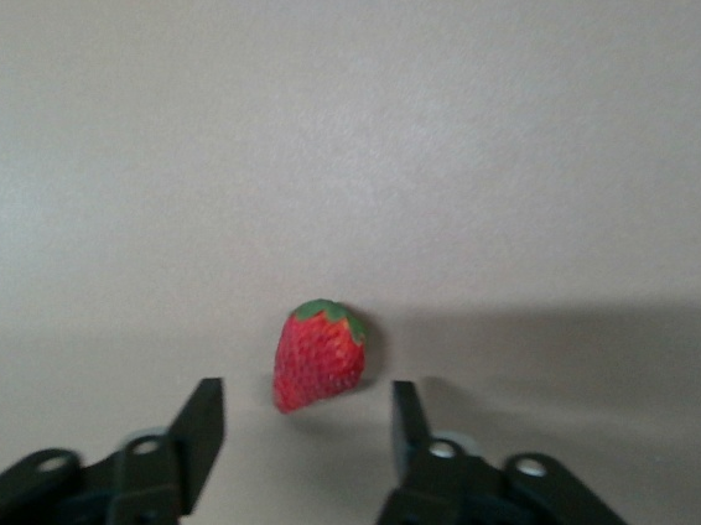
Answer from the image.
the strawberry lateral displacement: 0.4cm right
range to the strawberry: 16.4cm
